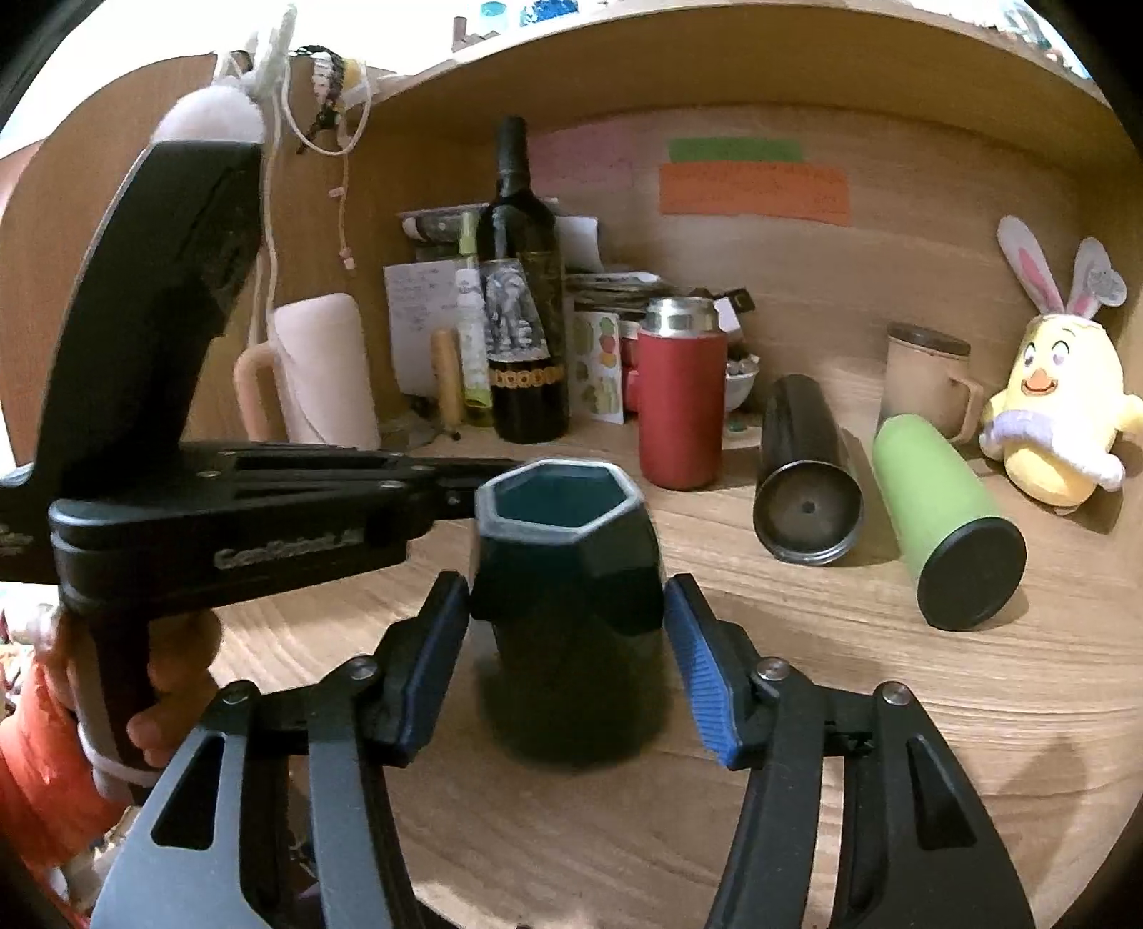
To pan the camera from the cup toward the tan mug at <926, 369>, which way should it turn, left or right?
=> right
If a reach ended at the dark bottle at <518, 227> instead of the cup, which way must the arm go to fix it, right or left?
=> left
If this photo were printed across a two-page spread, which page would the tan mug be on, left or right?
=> right
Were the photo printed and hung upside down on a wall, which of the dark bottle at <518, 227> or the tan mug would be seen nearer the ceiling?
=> the tan mug
